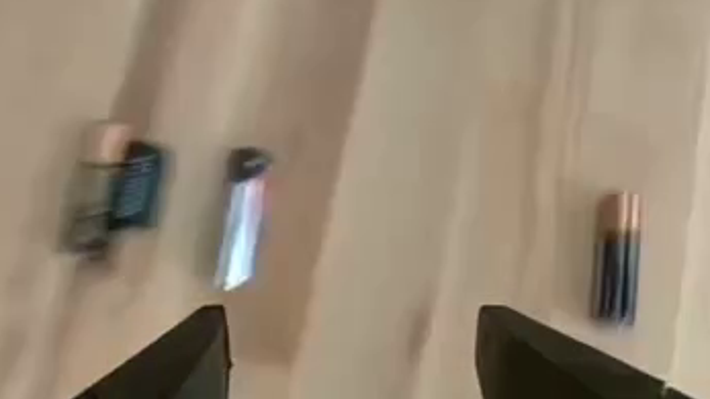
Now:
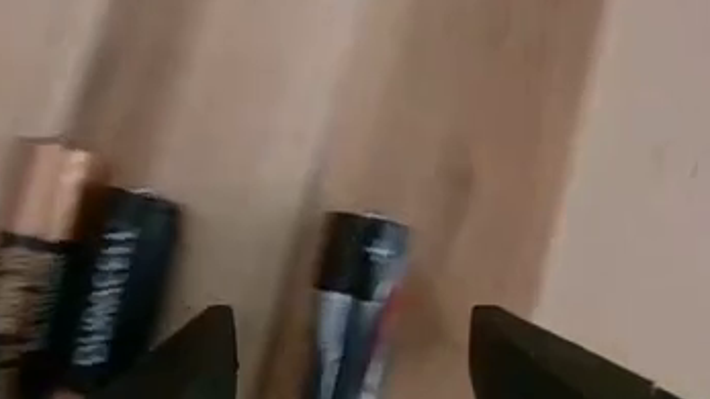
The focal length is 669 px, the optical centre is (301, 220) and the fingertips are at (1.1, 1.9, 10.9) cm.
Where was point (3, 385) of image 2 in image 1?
[91, 227]
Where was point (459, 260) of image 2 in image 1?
[295, 175]
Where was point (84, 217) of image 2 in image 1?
[127, 151]
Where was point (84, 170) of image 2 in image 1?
[126, 131]
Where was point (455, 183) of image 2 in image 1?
[295, 137]
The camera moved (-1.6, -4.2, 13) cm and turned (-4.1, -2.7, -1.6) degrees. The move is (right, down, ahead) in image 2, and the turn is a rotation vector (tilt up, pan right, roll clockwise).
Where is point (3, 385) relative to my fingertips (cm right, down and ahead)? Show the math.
Match in image 1: (91, 227)
Lens distortion: small
Without the rotation = (91, 227) rotated by (4.1, 2.7, 1.6) degrees = (125, 174)
Disparity in y = 174 - 385 = -211 px
Pixels from centre = 174 - 220 = -46 px
Depth = (focal length * move down - pixels from centre * move ahead) / disparity = (669 * (-4.2) - (-46) * 13) / (-211) = (-2809.8 - (-598)) / (-211) = -2211.8 / (-211) = 10.5 cm
Right of the camera = (x - centre x) * depth / focal length = (3 - 301) * 10.5 / 669 = -4.7 cm
Down from the camera = (y - centre y) * depth / focal length = (385 - 220) * 10.5 / 669 = 2.6 cm
From the fingertips = (right, down, depth) - fingertips = (-4.7, 2.6, 10.5) - (1.1, 1.9, 10.9) = (-5.8, 0.7, -0.4) cm
If I closed now, would that point be between the fingertips? no
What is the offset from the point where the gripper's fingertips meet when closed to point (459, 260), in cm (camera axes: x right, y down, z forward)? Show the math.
Match in image 1: (295, 175)
Lens distortion: small
Without the rotation = (295, 175) rotated by (4.1, 2.7, 1.6) degrees = (329, 127)
Disparity in y = 127 - 260 = -133 px
Pixels from centre = 127 - 220 = -93 px
Depth = (focal length * move down - pixels from centre * move ahead) / disparity = (669 * (-4.2) - (-93) * 13) / (-133) = (-2809.8 - (-1209)) / (-133) = -1600.8 / (-133) = 12.0 cm
Right of the camera = (x - centre x) * depth / focal length = (459 - 301) * 12.0 / 669 = 2.8 cm
Down from the camera = (y - centre y) * depth / focal length = (260 - 220) * 12.0 / 669 = 0.7 cm
From the fingertips = (right, down, depth) - fingertips = (2.8, 0.7, 12.0) - (1.1, 1.9, 10.9) = (1.7, -1.2, 1.1) cm
If I closed now, would that point be between the fingertips? maybe
